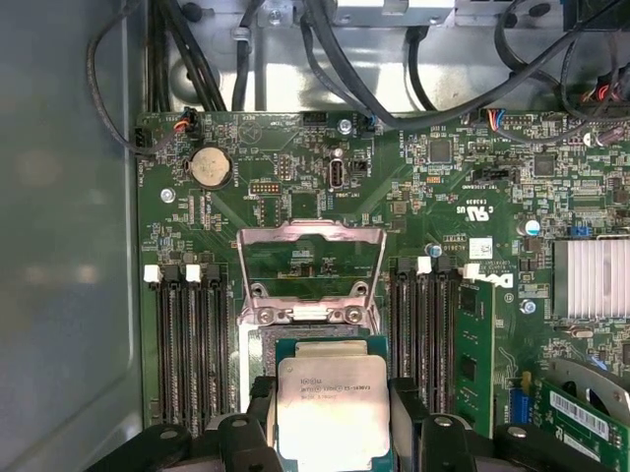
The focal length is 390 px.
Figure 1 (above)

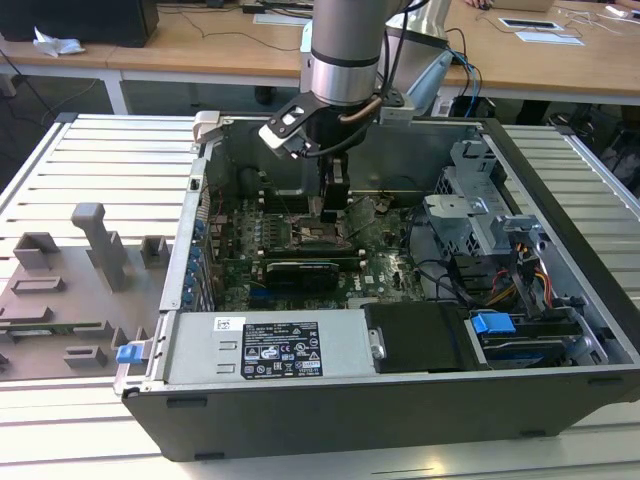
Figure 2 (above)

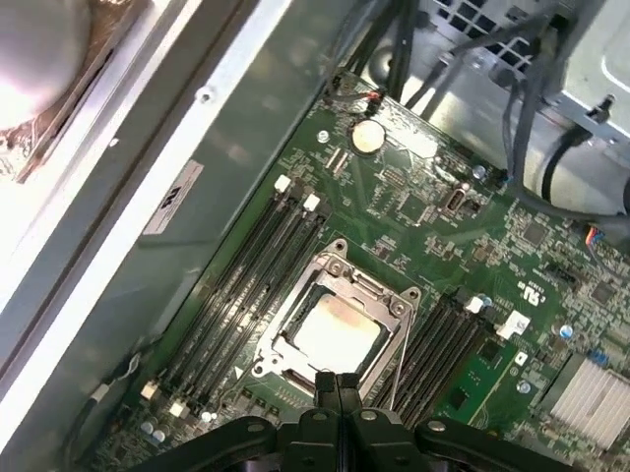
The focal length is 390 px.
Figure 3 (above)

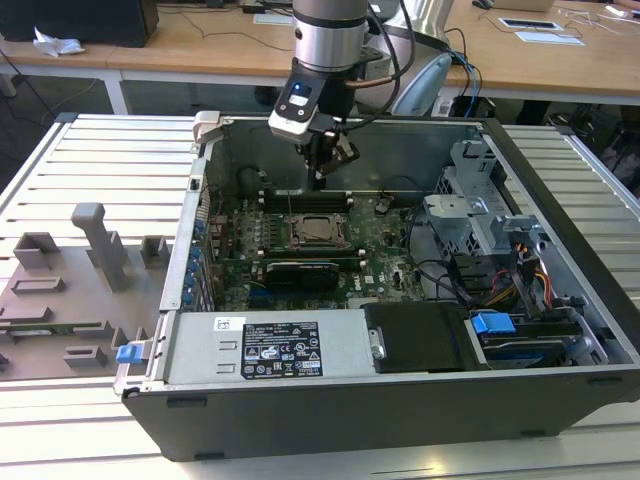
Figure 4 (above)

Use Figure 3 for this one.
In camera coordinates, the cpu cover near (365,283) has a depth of 9.5 inches.
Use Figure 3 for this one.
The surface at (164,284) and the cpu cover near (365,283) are 4.6 inches apart.
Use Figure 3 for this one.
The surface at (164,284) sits 7.7 inches from the camera.
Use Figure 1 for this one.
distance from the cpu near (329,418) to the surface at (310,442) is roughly 0.5 inches
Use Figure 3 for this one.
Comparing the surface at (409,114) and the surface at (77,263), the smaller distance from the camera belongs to the surface at (77,263).
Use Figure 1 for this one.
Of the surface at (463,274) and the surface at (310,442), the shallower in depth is the surface at (310,442).
